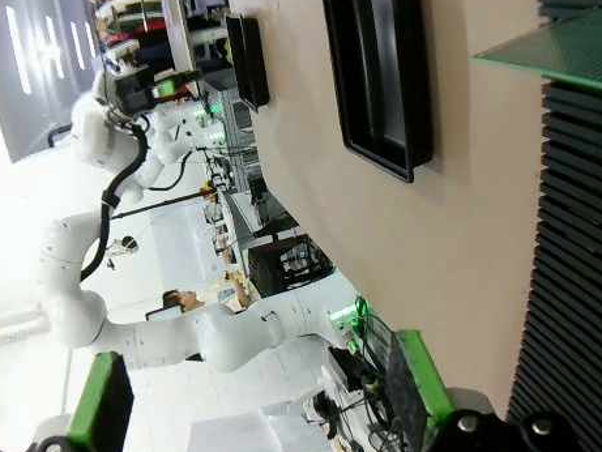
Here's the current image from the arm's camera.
Question: Give me the range from the camera to the point at x=361, y=288.
1: 65.5 centimetres
2: 99.9 centimetres
Answer: 1: 65.5 centimetres

Question: What depth would a depth sensor at the camera report for the point at x=42, y=101?
1: 261.4 centimetres
2: 141.5 centimetres
3: 482.9 centimetres
Answer: 3: 482.9 centimetres

Question: What is the distance between the camera and the point at x=11, y=55?
1: 120.6 centimetres
2: 218.5 centimetres
3: 395.7 centimetres
4: 66.6 centimetres
Answer: 3: 395.7 centimetres

